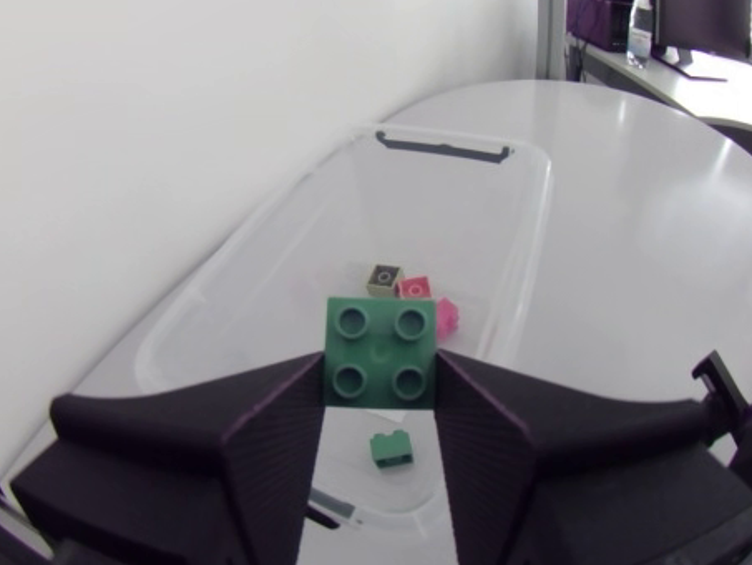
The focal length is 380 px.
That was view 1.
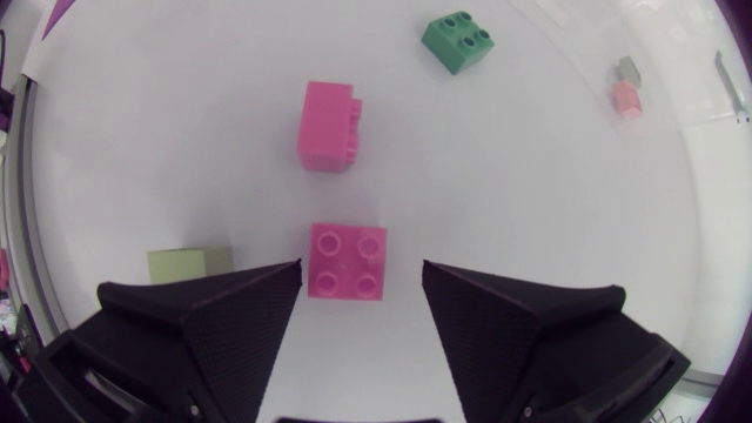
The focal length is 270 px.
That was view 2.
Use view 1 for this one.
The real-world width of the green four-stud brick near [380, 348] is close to 0.029 meters.
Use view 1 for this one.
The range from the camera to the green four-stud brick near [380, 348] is 0.098 meters.
